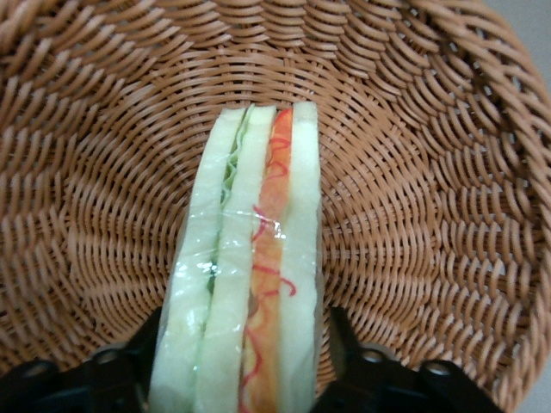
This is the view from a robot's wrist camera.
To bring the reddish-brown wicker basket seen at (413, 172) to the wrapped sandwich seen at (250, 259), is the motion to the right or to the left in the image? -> left
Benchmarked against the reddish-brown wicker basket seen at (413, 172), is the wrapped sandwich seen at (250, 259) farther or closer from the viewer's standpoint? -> closer
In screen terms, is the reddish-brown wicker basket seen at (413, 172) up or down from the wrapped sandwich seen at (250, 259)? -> up
